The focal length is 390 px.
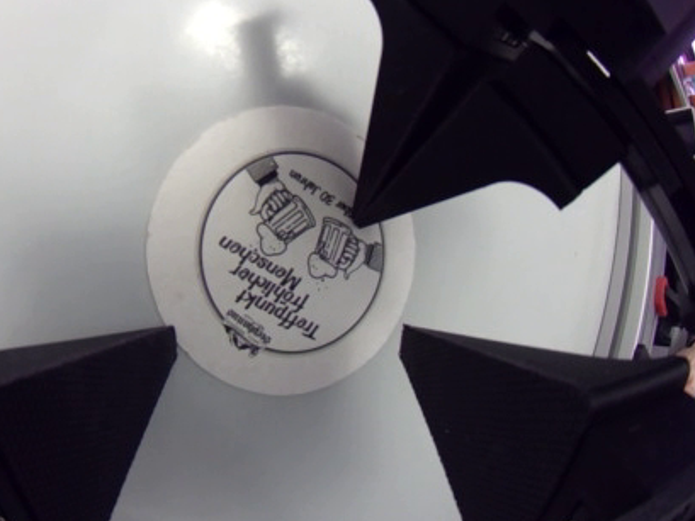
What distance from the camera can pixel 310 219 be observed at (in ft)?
0.435

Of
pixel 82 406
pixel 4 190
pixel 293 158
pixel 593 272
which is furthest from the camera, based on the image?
pixel 593 272

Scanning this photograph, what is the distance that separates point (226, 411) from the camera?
12.0cm

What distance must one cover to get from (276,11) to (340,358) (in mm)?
135

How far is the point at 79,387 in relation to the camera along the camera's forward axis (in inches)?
2.23

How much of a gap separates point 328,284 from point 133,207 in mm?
71

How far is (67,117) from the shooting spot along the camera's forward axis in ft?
0.292

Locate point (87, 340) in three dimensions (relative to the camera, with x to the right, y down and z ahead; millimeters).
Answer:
(-58, 19, 72)

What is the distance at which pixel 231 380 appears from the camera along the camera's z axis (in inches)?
4.75

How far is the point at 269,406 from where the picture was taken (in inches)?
5.04

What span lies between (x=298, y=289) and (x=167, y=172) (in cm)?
5.8

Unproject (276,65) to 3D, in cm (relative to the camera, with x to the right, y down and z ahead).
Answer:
(-2.4, -7.0, 12.5)

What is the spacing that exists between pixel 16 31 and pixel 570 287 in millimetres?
325

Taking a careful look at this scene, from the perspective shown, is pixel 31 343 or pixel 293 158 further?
pixel 293 158

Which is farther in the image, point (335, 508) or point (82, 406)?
point (335, 508)

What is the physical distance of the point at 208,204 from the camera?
11.5 centimetres

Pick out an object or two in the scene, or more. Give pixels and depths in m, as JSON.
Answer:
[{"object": "coaster", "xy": [186, 240], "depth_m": 0.111}]

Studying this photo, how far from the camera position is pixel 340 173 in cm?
13.9
